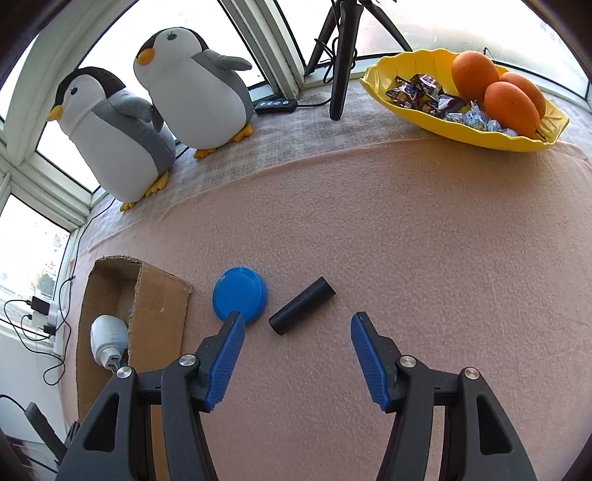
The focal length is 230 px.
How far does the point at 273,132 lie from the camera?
0.893ft

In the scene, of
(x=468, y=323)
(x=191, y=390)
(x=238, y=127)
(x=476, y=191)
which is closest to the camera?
(x=191, y=390)

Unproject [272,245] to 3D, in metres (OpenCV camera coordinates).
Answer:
(-0.022, -0.010, 0.202)

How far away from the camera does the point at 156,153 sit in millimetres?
288

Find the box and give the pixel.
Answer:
(158,314)

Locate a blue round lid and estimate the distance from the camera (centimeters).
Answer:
(239,294), 17.9 centimeters

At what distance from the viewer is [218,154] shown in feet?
0.977

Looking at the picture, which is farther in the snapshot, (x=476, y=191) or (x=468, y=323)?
(x=476, y=191)

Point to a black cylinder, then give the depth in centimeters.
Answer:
(301, 306), 15.8 centimeters

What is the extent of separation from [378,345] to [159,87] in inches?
13.65

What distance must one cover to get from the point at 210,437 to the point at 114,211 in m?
0.492

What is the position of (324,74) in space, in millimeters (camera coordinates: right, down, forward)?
(43, -286, 272)

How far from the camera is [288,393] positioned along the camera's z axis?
14.9 cm

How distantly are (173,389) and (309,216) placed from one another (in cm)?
17.1

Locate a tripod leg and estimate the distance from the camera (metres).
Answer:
[342,70], 0.191 metres

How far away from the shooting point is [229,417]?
0.506 ft

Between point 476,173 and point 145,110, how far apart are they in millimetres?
422

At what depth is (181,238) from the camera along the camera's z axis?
252 millimetres

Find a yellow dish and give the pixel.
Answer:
(462, 122)

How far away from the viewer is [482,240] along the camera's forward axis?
0.138m

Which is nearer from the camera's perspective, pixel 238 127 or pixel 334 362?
pixel 334 362

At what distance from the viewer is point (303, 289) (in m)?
0.177
